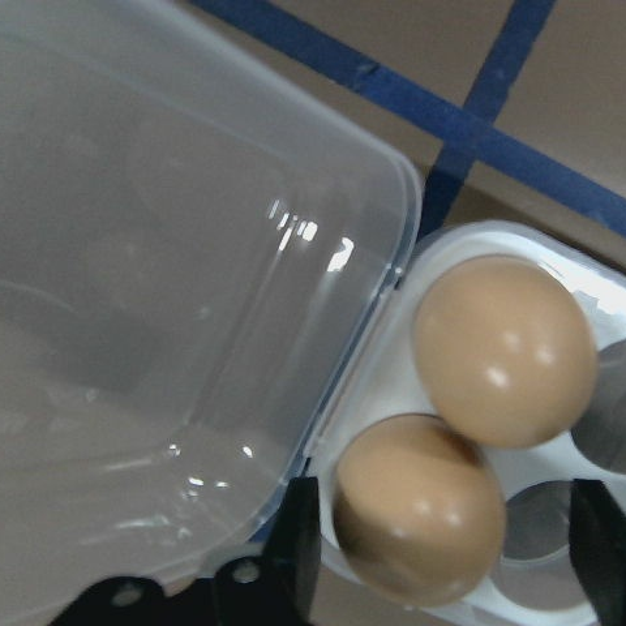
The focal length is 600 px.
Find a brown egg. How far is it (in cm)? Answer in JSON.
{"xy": [420, 507], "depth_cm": 13.2}
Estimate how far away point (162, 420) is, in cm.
18.2
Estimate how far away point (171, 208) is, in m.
0.17
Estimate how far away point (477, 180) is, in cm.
17.4
